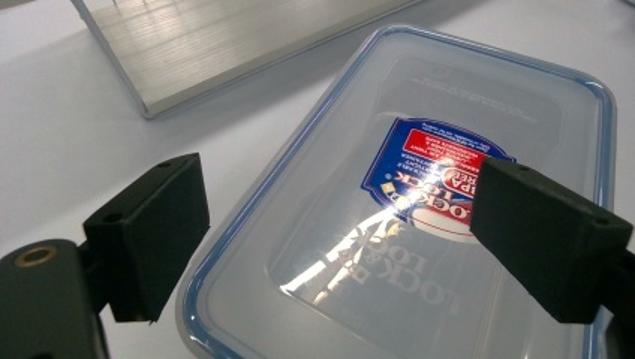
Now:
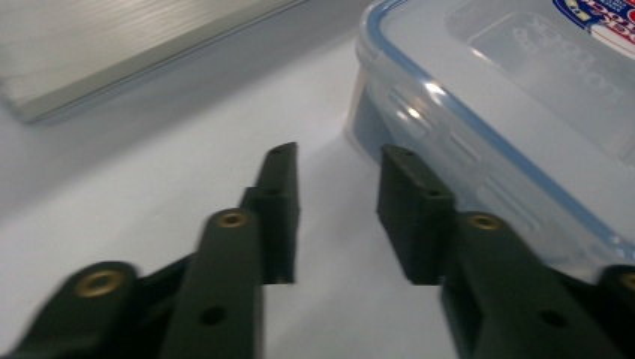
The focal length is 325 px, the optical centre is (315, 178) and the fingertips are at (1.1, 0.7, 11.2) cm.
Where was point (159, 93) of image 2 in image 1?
[234, 99]
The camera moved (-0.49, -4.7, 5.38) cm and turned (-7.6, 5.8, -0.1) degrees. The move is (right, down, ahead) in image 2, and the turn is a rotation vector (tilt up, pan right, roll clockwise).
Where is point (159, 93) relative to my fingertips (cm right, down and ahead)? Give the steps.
In image 1: (234, 99)
Lens distortion: small
With the camera's turn undone = (234, 99) rotated by (7.6, -5.8, 0.1) degrees = (194, 48)
Shift in y = 48 − 93 = -45 px
Pixels from centre = 48 − 178 = -130 px
Depth = (focal length × move down − pixels from centre × move ahead) ÷ shift = (325 × (-4.7) − (-130) × 5.38) ÷ (-45) = (-1527.5 − (-699.4)) ÷ (-45) = -828.1 ÷ (-45) = 18.4 cm
Right of the camera = (x − centre x) × depth ÷ focal length = (159 − 315) × 18.4 ÷ 325 = -8.8 cm
Down from the camera = (y − centre y) × depth ÷ focal length = (93 − 178) × 18.4 ÷ 325 = -4.8 cm
From the fingertips = (right, down, depth) − fingertips = (-8.8, -4.8, 18.4) − (1.1, 0.7, 11.2) = (-9.9, -5.5, 7.2) cm
Between the fingers? no
